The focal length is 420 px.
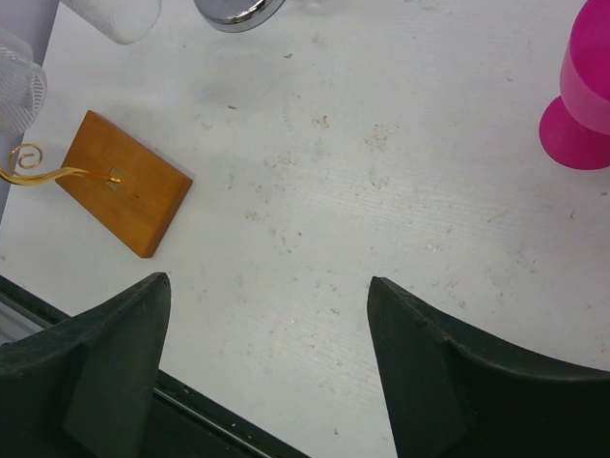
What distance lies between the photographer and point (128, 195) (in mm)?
544

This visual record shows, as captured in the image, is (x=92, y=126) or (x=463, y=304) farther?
(x=92, y=126)

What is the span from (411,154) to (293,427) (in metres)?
0.32

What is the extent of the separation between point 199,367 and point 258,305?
0.369ft

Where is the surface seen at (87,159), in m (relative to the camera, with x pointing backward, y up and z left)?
(-0.579, 0.099, 0.313)

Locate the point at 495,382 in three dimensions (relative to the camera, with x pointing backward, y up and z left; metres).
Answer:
(-0.067, -0.024, -0.030)

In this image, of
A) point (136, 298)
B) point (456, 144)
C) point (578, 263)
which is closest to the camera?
point (136, 298)

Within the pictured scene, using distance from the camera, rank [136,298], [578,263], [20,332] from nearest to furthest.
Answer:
[136,298] → [578,263] → [20,332]

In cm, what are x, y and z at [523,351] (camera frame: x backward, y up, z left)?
(-8.8, -2.5, -4.5)

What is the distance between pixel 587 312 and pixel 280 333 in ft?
0.95

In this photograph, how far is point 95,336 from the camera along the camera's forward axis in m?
0.09

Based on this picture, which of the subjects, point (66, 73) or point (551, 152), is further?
point (66, 73)

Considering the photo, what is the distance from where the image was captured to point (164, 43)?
22.38 inches

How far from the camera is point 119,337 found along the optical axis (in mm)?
97

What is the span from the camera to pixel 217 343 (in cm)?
49.8

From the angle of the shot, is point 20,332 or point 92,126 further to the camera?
point 20,332

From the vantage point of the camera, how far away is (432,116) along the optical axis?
43.0 centimetres

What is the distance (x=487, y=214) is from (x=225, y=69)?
1.161 feet

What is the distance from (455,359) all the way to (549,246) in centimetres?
35.6

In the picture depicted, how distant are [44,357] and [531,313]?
1.321ft

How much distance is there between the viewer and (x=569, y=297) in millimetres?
375

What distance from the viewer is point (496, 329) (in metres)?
0.39

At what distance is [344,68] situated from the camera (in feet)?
1.54
